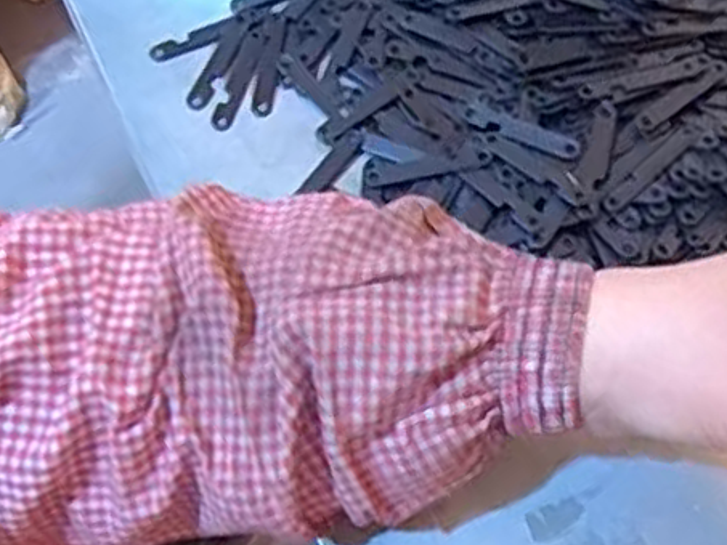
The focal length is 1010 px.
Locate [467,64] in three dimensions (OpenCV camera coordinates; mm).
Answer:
(44, -88, 432)

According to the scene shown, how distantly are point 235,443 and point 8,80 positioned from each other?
119.8cm

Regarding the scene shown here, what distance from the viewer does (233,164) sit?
16.73 inches

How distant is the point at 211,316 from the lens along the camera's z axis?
30.8 cm

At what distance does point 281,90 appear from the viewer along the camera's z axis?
44.0 cm

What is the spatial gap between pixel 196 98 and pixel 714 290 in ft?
0.774

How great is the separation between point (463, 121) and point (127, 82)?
0.144m

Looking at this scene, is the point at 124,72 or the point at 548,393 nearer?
the point at 548,393

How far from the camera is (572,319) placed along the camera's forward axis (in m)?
0.297

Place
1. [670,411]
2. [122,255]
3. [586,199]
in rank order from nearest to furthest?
[670,411] < [122,255] < [586,199]

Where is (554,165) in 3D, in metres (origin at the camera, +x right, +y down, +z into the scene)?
(0.076, -0.042, 0.403)

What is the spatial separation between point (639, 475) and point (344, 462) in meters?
0.133

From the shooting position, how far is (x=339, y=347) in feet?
0.944

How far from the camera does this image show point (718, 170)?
0.405 meters

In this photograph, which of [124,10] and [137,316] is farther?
[124,10]

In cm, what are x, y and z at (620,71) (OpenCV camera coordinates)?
(10.7, -8.3, 42.2)

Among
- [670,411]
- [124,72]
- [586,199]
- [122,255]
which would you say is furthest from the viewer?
[124,72]

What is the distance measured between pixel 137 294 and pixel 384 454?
0.092m

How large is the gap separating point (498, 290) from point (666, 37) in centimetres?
18.6

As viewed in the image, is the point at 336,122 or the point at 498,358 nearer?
the point at 498,358

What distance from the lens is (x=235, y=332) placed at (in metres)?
0.304

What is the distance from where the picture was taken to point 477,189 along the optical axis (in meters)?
0.411

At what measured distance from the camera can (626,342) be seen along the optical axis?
291 millimetres
